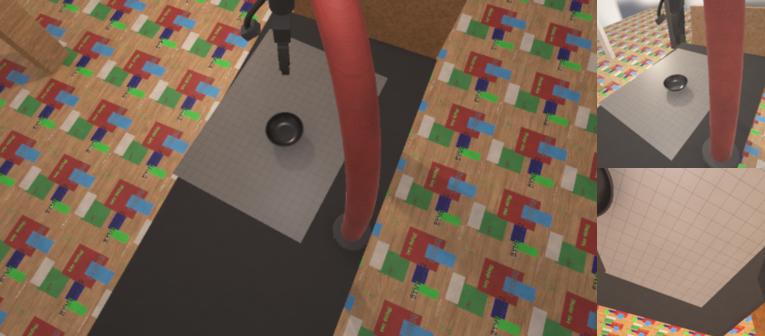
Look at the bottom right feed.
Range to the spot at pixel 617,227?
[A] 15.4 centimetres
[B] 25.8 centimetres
B
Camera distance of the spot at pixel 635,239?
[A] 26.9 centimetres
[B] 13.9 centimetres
A
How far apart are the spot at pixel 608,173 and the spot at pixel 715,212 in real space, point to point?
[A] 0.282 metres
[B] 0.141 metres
B
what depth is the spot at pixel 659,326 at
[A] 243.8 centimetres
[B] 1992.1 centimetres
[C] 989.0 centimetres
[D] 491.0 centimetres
A
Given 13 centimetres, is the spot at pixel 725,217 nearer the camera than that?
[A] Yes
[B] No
B
